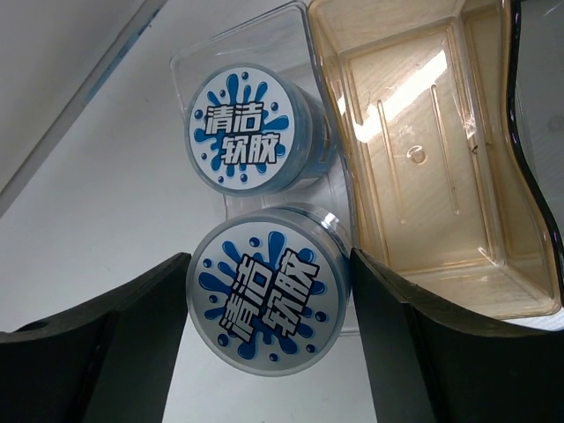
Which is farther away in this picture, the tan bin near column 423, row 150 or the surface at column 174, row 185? The surface at column 174, row 185 is more distant.
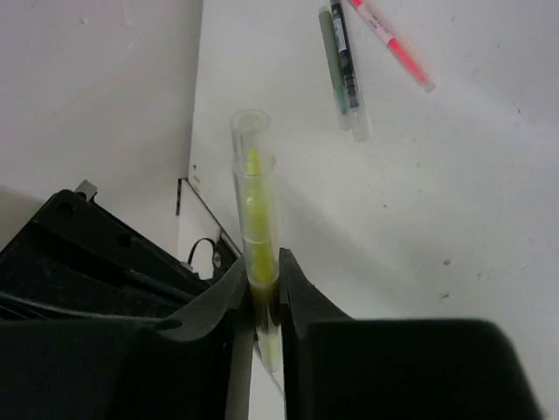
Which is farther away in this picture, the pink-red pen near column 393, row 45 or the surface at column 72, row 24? The surface at column 72, row 24 is more distant.
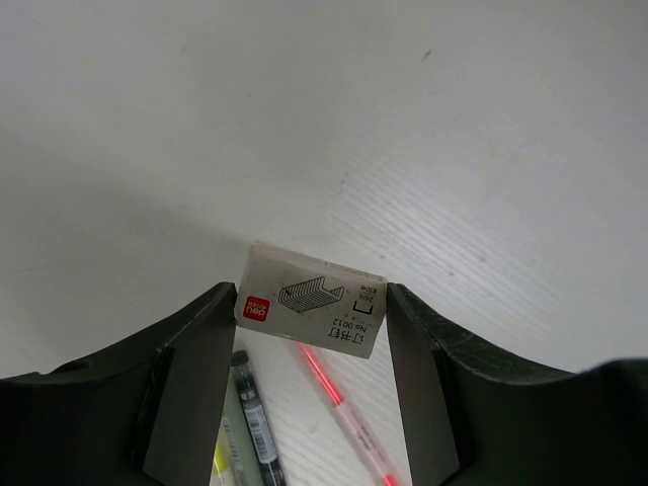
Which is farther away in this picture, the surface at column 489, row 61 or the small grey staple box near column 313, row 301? The surface at column 489, row 61 is more distant.
